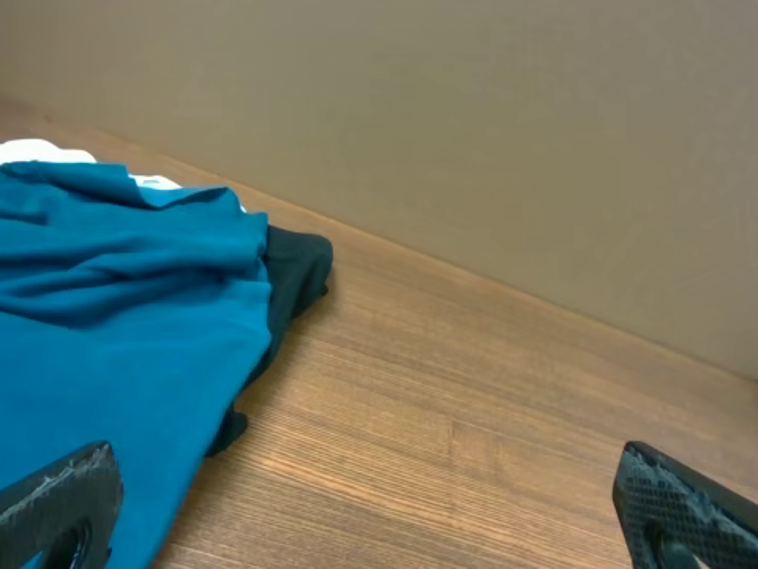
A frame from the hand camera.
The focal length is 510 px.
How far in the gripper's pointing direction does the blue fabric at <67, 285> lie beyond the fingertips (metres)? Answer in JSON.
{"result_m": 0.204}
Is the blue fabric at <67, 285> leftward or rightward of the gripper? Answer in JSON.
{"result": "left"}
